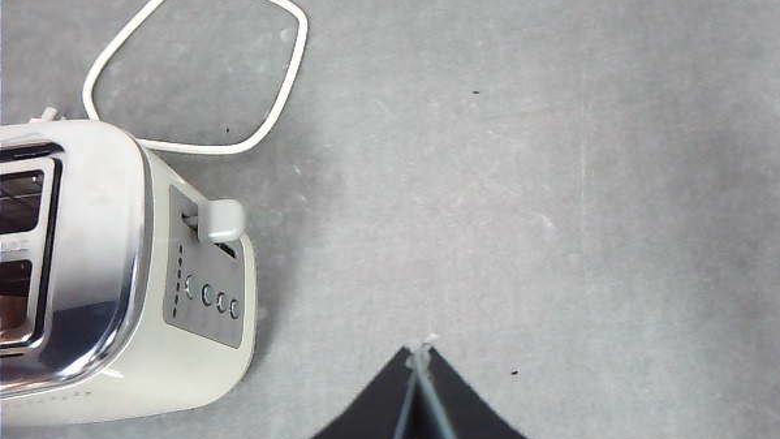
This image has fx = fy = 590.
Laterally, the grey lever lies away from the gripper tips by 125 mm left.
Projected onto the approach axis, the distance from the fingertips to the grey lever comes to 221 mm.
In this image, the toaster sits on the gripper's left.
Relative to the camera, the toaster sits at a depth of 300 mm.
